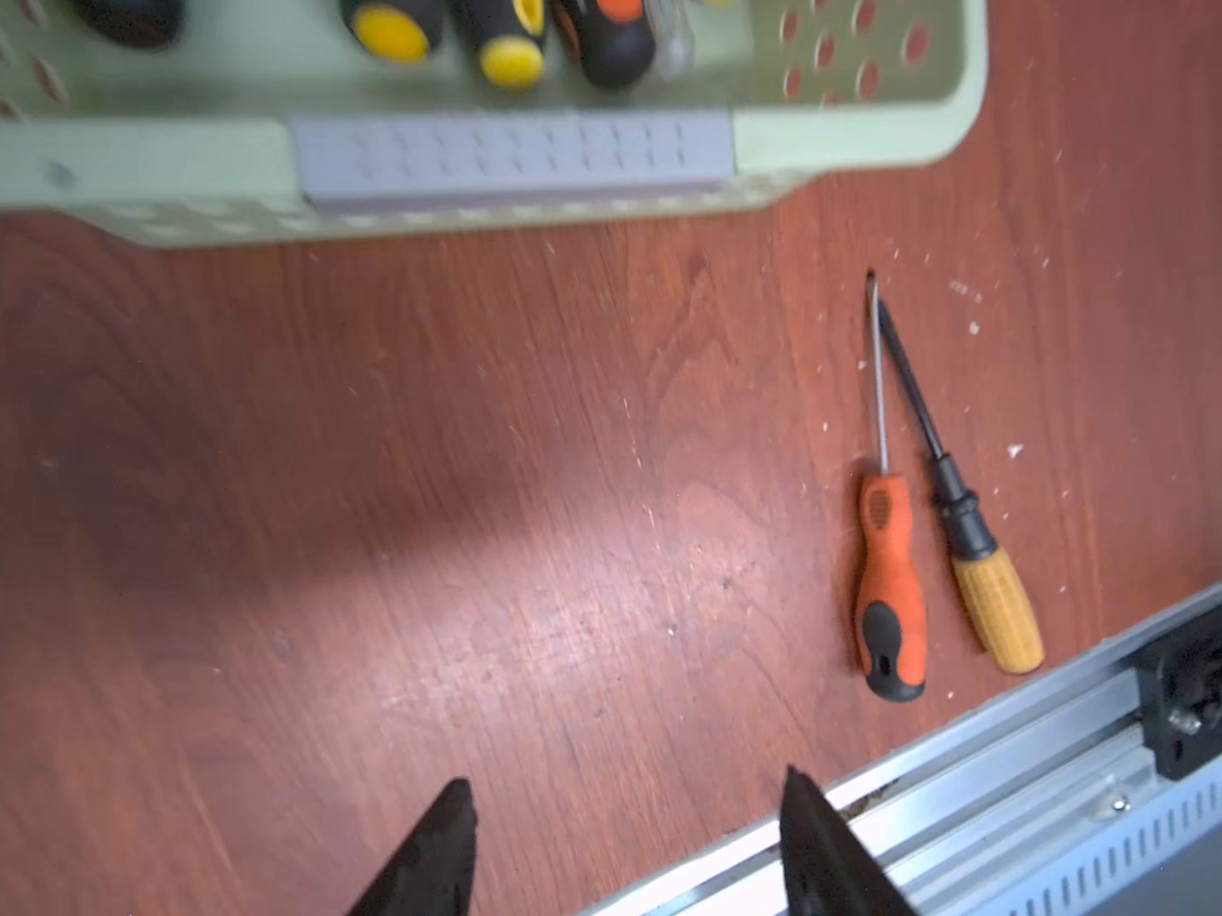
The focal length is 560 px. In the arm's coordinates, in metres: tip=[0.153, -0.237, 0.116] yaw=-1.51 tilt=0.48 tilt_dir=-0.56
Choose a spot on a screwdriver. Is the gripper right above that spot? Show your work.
Screwdriver: at (987, 575)
Where the gripper would land: (539, 604)
Offset right in the picture ≈ 0.183 m
Offset up in the picture ≈ 0.000 m
Picture right, in the arm's axes = (cos(yaw), sin(yaw)) = (cos(-1.51), sin(-1.51)) = (0.061, -0.998)
Picture up, in the arm's axes = (-sin(yaw), cos(yaw)) = (0.998, 0.061)
Move = offset right * picture right + offset up * picture up = 0.183 * (0.061, -0.998) + 0.000 * (0.998, 0.061) = (0.011, -0.183) m
New position = tip + move = (0.153, -0.237) + (0.011, -0.183) = (0.164, -0.420) m
Length of the move = sqrt(0.011^2 + (-0.183)^2) = 0.183 m
Lined up (within 0.02 m)? 0.183 >= 0.02, so no
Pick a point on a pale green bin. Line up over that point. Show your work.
Pale green bin: at (887, 68)
Where the gripper would land: (539, 604)
Offset right in the picture ≈ 0.081 m
Offset up in the picture ≈ 0.143 m
Picture right, in the arm's axes = (cos(yaw), sin(yaw)) = (cos(-1.51), sin(-1.51)) = (0.061, -0.998)
Picture up, in the arm's axes = (-sin(yaw), cos(yaw)) = (0.998, 0.061)
Move = offset right * picture right + offset up * picture up = 0.081 * (0.061, -0.998) + 0.143 * (0.998, 0.061) = (0.148, -0.072) m
New position = tip + move = (0.153, -0.237) + (0.148, -0.072) = (0.301, -0.309) m
Length of the move = sqrt(0.148^2 + (-0.072)^2) = 0.165 m
Lined up to begin with (within 0.02 m)? 0.165 >= 0.02, so no
